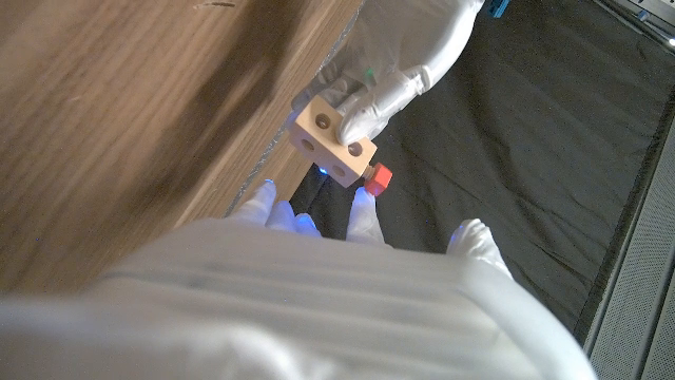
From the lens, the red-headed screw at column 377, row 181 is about 0.175 meters away.
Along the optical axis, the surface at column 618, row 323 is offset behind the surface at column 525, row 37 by 0.423 meters.
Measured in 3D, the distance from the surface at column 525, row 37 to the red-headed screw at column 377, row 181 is 0.911 meters.
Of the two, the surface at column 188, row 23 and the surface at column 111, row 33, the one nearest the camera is the surface at column 111, row 33.
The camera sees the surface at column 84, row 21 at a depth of 0.120 meters.
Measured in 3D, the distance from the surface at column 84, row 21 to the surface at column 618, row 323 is 1.940 meters.
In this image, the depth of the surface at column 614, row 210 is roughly 0.663 meters.
